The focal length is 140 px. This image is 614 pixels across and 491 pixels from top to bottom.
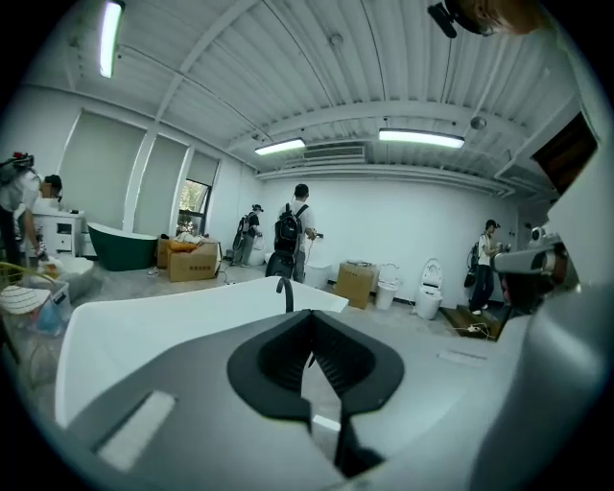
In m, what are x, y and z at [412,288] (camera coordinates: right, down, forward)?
(2.020, 0.853, 2.409)

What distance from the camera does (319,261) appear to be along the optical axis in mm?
3148

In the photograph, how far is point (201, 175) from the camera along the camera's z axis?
2689 mm

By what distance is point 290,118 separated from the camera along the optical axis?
1.869 m

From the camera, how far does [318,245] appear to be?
326.8 centimetres

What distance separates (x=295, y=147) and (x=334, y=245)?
209.0 cm

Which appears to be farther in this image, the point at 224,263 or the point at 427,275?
the point at 224,263

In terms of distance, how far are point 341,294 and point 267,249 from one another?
242.0 cm

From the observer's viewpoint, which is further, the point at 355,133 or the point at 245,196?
the point at 245,196

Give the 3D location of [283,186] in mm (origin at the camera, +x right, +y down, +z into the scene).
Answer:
(-680, -1596, 3780)

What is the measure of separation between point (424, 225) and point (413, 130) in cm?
178.3

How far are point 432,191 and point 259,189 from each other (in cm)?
434.3

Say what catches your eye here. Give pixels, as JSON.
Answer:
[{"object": "tub", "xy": [144, 322]}]

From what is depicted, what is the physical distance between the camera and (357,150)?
2.215m

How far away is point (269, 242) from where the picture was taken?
3860 mm

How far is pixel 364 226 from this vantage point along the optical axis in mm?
2869

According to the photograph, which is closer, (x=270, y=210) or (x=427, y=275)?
(x=427, y=275)

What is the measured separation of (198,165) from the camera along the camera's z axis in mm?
2533
